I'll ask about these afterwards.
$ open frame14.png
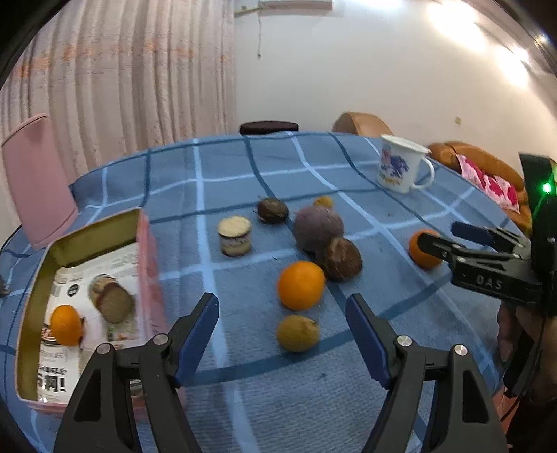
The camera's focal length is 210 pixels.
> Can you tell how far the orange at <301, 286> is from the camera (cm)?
14.8
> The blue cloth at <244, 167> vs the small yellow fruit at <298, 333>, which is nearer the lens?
small yellow fruit
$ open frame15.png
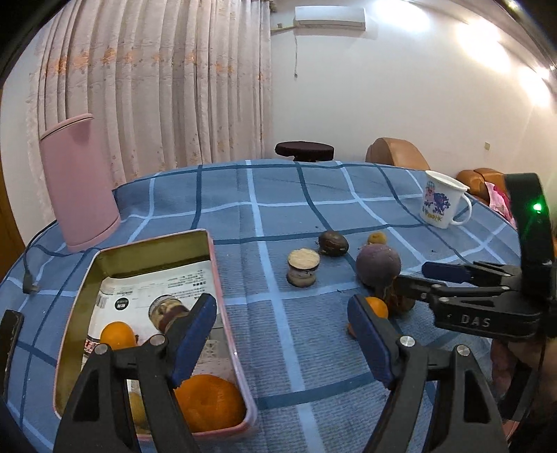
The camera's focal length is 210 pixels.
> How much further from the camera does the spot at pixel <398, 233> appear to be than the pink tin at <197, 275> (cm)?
8.3
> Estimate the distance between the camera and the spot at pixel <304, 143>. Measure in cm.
218.5
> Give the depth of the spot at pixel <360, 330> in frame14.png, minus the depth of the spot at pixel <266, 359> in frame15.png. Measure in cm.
-6.9
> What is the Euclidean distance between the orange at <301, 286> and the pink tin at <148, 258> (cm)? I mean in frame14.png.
13.0
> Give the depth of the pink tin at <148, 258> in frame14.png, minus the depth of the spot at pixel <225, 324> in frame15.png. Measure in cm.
3.1
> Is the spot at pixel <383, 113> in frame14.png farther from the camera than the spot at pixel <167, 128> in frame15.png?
Yes
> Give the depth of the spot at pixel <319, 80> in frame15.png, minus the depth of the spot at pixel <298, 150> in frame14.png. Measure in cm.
152.9
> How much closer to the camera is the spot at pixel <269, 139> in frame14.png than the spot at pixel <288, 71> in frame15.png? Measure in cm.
154.8
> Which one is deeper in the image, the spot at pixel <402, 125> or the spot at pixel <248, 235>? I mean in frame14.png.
spot at pixel <402, 125>
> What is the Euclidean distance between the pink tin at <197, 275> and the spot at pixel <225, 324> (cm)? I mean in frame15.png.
11.5
